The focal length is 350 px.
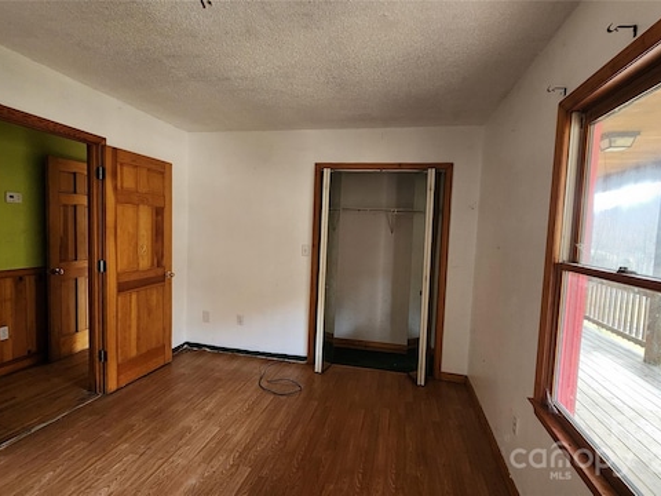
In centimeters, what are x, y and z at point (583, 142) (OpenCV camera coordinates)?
(102, -43, 149)

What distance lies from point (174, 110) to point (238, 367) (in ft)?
8.08

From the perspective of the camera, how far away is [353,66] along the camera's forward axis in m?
2.09

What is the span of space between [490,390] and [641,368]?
1481 millimetres

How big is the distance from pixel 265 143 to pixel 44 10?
6.96 ft

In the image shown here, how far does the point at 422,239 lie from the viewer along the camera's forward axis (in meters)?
3.74

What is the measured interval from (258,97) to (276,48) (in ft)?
2.58

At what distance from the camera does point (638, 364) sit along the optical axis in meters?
1.12

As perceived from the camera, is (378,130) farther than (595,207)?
Yes

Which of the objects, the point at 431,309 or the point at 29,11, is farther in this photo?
the point at 431,309

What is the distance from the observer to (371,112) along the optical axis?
9.53ft

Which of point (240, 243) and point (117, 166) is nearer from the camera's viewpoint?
point (117, 166)

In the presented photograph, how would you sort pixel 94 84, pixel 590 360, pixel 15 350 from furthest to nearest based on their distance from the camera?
pixel 15 350 > pixel 94 84 > pixel 590 360

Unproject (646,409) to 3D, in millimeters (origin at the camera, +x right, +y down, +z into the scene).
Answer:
(920, 473, 1081)

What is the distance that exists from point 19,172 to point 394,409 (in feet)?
12.6

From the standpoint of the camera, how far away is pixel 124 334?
2895mm

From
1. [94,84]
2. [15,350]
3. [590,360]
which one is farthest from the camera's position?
[15,350]

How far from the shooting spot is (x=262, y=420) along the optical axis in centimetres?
253

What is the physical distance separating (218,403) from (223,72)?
2.41 meters

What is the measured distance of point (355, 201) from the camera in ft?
13.6

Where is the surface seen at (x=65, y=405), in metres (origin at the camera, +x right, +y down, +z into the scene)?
(-1.99, 1.18, 2.54)

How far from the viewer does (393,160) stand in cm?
338

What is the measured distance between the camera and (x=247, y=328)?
147 inches
